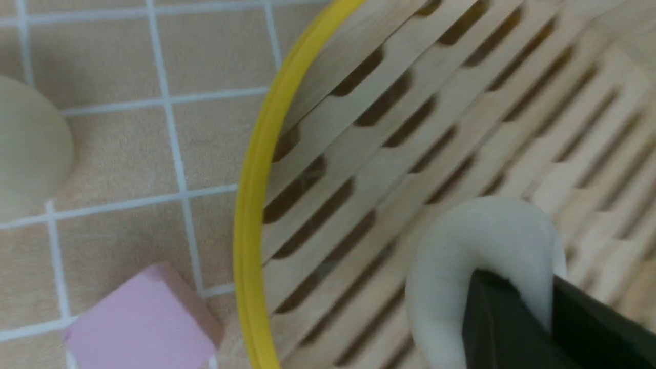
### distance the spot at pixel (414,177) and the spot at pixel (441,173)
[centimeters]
1.2 centimeters.

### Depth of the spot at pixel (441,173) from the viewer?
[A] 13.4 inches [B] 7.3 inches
B

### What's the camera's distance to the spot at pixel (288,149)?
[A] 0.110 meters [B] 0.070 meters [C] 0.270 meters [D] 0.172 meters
D

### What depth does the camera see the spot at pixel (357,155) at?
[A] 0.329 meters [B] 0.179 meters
B

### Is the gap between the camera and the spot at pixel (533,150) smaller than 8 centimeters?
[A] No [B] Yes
A

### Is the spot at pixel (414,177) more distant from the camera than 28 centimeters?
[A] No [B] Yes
A

